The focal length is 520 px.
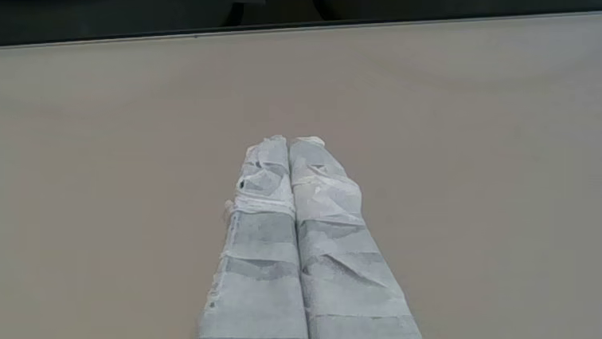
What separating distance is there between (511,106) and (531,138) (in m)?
0.028

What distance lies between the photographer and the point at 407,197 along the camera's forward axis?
29.4 cm

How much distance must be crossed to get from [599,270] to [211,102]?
0.235 m

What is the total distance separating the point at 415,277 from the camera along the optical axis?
0.860ft

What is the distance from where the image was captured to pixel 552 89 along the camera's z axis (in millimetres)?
353

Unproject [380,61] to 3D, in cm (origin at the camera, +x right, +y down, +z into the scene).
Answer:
(5.3, -7.5, 36.9)

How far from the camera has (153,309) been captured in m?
0.242

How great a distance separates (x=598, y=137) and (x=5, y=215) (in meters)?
0.347

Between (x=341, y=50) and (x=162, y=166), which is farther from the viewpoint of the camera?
(x=341, y=50)

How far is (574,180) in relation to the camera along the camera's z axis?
0.305m

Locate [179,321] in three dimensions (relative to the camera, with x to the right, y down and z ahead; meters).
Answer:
(-0.058, 0.072, 0.239)

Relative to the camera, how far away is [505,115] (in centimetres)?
33.7

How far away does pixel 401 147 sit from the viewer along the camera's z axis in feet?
1.043

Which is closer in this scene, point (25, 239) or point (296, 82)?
point (25, 239)

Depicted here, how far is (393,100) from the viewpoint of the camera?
344mm

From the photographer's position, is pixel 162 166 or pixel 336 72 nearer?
pixel 162 166

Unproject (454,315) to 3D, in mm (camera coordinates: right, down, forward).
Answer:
(71, 68, 250)

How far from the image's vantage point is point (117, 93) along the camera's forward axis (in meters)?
0.341

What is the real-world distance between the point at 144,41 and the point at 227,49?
63 millimetres

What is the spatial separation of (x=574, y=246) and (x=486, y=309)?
0.062 meters

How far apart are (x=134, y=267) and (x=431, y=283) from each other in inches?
5.86
